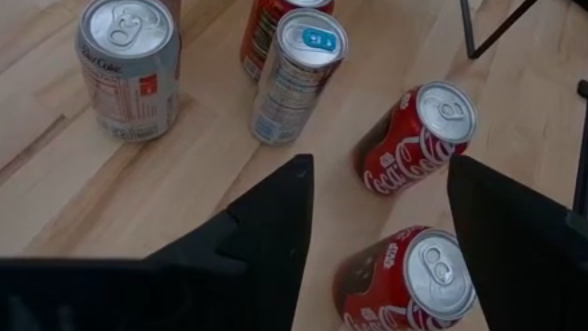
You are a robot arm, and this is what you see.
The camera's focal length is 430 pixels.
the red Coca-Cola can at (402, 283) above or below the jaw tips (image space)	below
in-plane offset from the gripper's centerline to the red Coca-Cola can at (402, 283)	right: 25 mm, down: 137 mm
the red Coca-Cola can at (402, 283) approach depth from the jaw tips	111 mm
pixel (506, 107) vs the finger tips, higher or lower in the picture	higher
